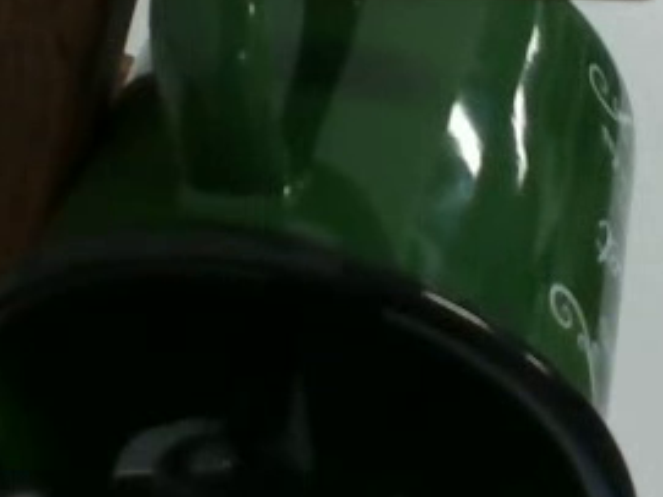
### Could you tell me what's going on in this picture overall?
This is a slightly blurry close-up of a shiny ceramic mug, with its dark opening towards the camera and its handle near the top. Its glossy outside catches bright reflections and has curly decoration along one side. Something brown is partly in view at the left edge.

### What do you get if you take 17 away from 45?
28

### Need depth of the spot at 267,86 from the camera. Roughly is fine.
0.16 metres.

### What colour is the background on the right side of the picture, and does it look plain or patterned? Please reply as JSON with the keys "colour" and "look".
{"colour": "pale grey or white", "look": "plain"}

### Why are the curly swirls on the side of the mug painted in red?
The swirls on the mug are actually white or pale, not red.

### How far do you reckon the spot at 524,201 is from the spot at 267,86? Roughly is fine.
0.04 metres.

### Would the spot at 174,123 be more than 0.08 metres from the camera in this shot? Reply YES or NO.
YES.

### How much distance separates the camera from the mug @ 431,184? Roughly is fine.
0.18 metres.

